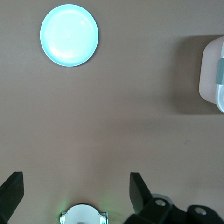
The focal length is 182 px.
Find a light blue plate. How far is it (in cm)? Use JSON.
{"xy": [70, 35], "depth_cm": 57.8}
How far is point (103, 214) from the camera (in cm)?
72.7
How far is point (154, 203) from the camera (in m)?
0.105
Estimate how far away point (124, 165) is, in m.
0.681
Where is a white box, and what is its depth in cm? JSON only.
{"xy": [222, 70], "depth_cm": 44.5}
